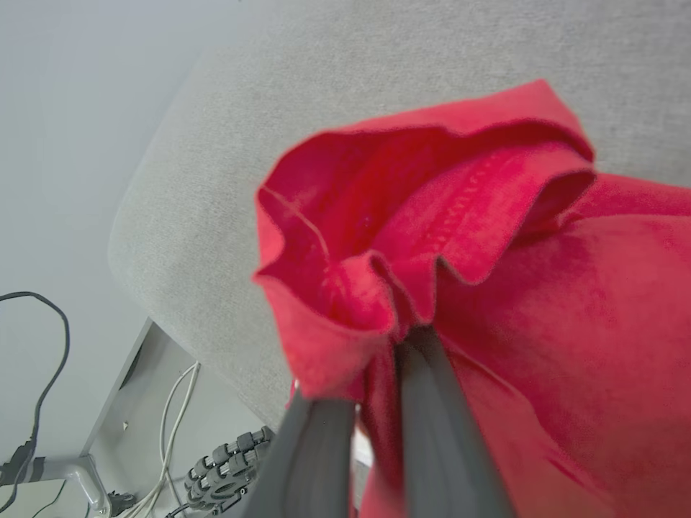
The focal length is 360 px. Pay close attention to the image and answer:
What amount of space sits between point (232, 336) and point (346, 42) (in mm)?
268

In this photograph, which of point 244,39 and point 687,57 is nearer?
point 687,57

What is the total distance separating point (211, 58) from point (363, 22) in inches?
11.45

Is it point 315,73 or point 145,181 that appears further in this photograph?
point 145,181

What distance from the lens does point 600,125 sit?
156 mm

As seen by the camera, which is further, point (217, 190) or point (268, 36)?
point (268, 36)

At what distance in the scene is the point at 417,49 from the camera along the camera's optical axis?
0.249m

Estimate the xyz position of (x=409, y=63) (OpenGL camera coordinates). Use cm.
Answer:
(4.6, 14.1, -24.8)

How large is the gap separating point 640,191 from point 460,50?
15.2 centimetres

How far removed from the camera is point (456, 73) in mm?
219

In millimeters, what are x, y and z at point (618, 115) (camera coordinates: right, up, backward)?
(129, 68, -153)

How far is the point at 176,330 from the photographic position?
330 mm

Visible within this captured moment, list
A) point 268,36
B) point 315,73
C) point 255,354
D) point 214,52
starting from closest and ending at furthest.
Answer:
point 255,354 → point 315,73 → point 268,36 → point 214,52

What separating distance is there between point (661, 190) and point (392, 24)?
23.8cm

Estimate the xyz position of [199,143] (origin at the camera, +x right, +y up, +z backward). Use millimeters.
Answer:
(-164, 131, -408)

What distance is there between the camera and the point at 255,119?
350 millimetres

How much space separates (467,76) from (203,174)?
277 millimetres

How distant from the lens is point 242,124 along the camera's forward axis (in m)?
0.361

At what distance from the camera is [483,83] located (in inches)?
8.03

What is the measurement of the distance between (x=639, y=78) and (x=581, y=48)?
0.124 feet

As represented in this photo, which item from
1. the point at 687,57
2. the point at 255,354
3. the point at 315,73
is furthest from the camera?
the point at 315,73

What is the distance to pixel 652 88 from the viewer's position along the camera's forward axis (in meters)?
0.148

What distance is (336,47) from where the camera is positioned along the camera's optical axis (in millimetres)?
312
